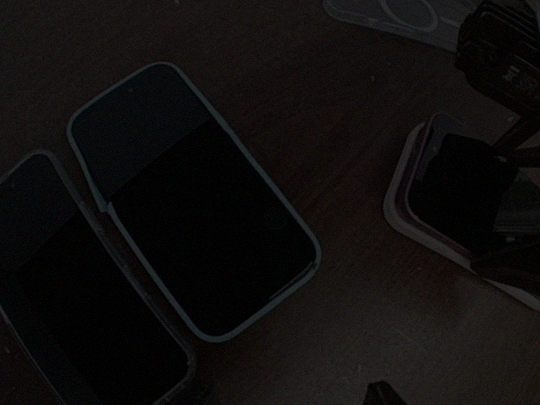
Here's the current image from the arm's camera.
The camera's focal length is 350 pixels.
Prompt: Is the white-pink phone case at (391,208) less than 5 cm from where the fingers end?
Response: no

